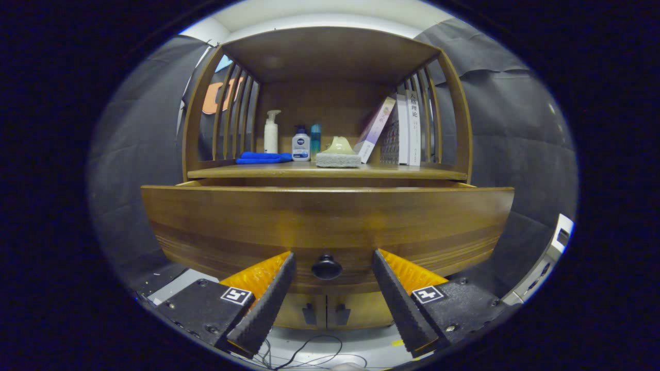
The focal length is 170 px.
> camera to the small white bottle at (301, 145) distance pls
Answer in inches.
about 20.7in
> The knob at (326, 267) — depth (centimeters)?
about 12.3cm
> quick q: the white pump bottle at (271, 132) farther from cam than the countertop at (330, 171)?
yes
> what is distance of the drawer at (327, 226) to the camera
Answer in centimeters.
about 13.1cm
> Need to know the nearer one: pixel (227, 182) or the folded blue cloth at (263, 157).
pixel (227, 182)
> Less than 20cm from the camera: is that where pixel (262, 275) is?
yes
